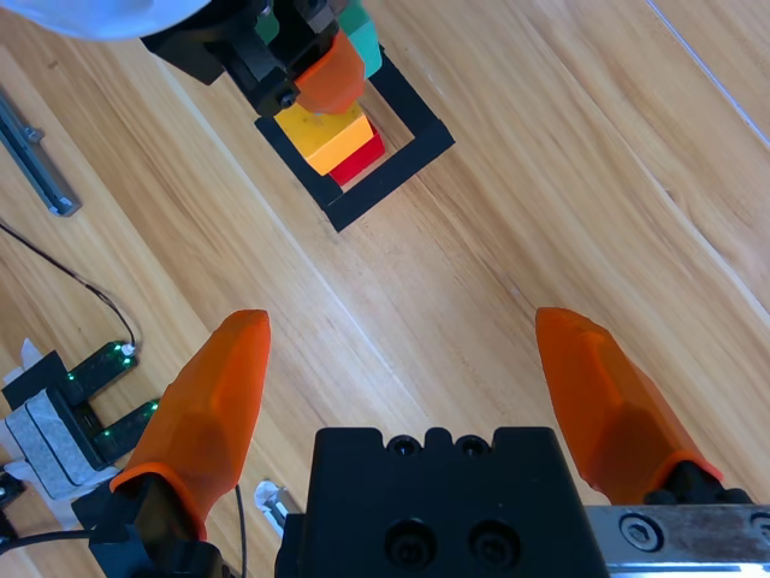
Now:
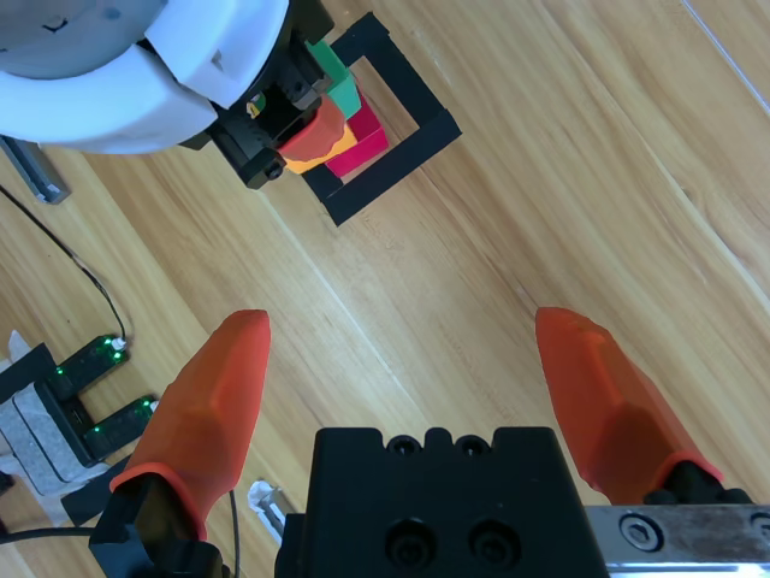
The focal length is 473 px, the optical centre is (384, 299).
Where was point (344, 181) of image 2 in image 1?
[344, 189]
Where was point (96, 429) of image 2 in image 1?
[106, 433]
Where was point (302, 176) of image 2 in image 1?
[304, 186]
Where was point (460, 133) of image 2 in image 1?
[453, 141]
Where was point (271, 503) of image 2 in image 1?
[277, 503]
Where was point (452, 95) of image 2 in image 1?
[445, 107]
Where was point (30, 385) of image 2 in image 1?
[42, 391]
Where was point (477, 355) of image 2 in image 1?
[474, 354]
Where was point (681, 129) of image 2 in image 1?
[663, 134]
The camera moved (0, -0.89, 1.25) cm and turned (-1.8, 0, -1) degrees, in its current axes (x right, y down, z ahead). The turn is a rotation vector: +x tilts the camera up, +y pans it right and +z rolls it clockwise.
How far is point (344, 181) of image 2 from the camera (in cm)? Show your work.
Match in image 1: (344, 189)
Lens distortion: small
Corrected for the turn = (344, 189) rotated by (1.8, 0, 1) degrees = (346, 173)
Disparity in y = 173 - 181 = -8 px, too small to triangulate
Depth: about 31.6 cm
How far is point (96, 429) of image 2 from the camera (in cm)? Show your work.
Match in image 1: (106, 433)
Lens distortion: small
Corrected for the turn = (106, 433) rotated by (1.8, 0, 1) degrees = (106, 412)
Disparity in y = 412 - 429 = -17 px
Pixels from centre = 412 - 299 = 113 px
Depth = (focal length * move down - pixels from centre * move ahead) / disparity = (473 * (-0.89) - 113 * 1.25) / (-17) = (-420.97 - 141.25) / (-17) = -562.22 / (-17) = 33.1 cm
